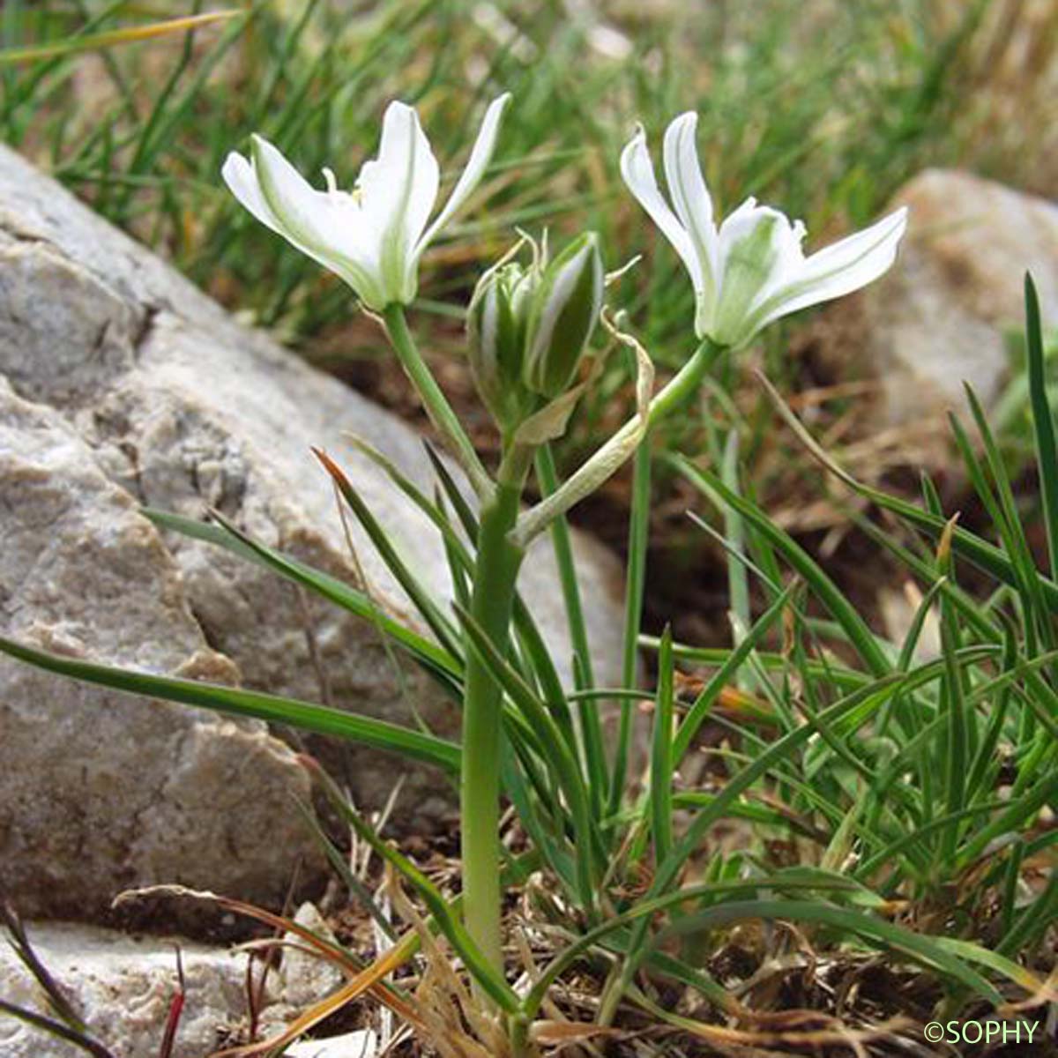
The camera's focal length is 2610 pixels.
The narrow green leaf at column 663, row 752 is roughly 0.3 centimetres across.
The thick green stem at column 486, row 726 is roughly 0.4 centimetres across.
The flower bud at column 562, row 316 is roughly 0.8 centimetres across.
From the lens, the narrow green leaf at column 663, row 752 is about 32.6 centimetres away.
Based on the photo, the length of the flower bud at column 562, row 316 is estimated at 2.0 centimetres.
